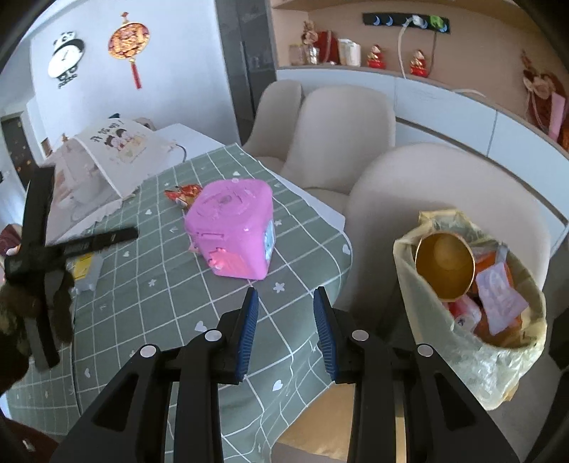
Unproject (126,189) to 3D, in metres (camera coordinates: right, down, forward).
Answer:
(-0.416, -0.131, 0.454)

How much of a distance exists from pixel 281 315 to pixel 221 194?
0.139m

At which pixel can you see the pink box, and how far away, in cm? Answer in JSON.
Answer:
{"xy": [233, 232], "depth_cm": 18.8}

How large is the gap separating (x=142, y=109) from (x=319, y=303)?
2.159m

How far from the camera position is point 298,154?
0.886 meters

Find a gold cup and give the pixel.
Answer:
(445, 264)

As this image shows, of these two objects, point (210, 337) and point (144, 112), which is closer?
point (210, 337)

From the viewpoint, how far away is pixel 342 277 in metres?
0.260

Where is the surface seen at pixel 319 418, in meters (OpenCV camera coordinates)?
(0.059, 0.309, 0.284)

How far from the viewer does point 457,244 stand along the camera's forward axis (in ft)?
0.584

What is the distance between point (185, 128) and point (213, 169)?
1.980ft

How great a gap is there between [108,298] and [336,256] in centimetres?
33.9

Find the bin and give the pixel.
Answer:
[473, 306]

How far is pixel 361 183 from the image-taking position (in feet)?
1.005

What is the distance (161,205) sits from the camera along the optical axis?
1.301 ft

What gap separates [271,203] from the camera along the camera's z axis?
22.6 cm

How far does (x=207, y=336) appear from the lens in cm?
7.6

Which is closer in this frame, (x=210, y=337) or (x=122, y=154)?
(x=210, y=337)

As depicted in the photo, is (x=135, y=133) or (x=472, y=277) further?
(x=135, y=133)

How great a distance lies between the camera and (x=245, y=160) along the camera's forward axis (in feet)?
1.598
